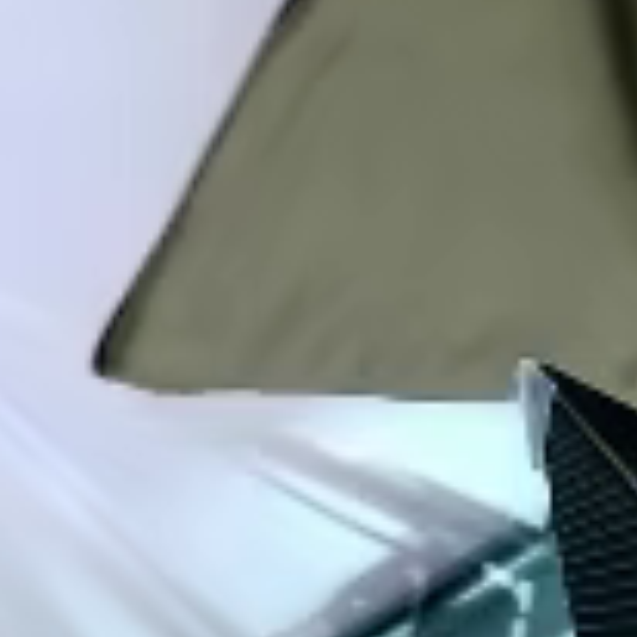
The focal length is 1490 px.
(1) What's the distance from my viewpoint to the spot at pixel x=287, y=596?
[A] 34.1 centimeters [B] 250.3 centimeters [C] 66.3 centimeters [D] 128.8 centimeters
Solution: A
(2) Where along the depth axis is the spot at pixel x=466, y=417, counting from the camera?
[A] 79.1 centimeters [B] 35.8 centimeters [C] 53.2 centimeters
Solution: B
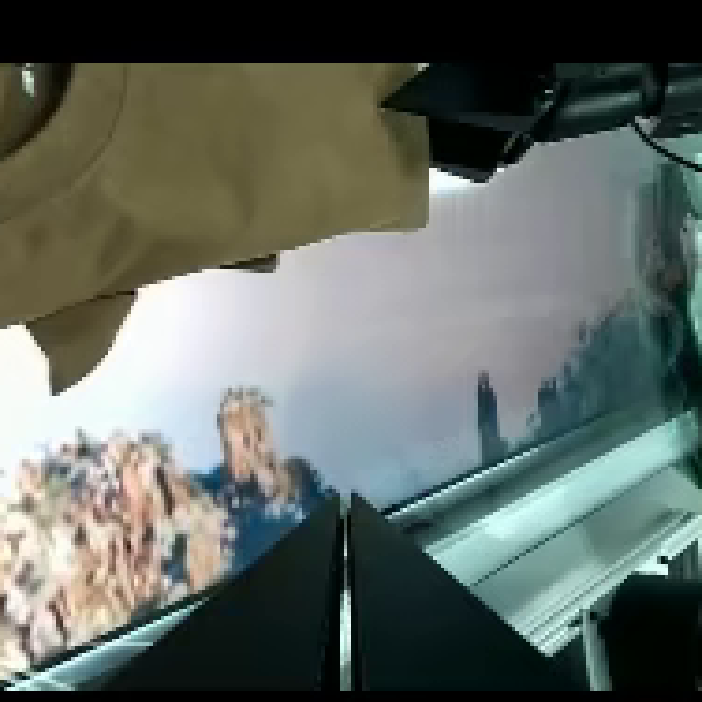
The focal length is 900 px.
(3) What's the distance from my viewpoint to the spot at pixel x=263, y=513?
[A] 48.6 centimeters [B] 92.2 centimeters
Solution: A
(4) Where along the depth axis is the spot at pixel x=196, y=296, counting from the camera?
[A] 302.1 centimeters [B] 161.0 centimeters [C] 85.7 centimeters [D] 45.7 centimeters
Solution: D
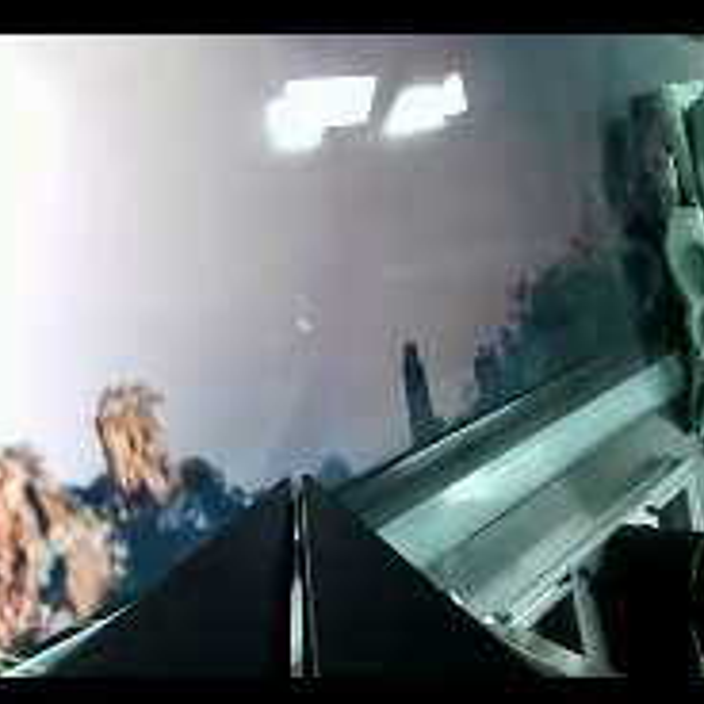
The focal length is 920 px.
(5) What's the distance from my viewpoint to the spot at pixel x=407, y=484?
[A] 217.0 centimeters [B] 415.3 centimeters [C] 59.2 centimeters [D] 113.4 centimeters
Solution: C
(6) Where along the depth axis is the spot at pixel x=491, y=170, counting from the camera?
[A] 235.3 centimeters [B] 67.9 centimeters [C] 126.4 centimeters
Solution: B
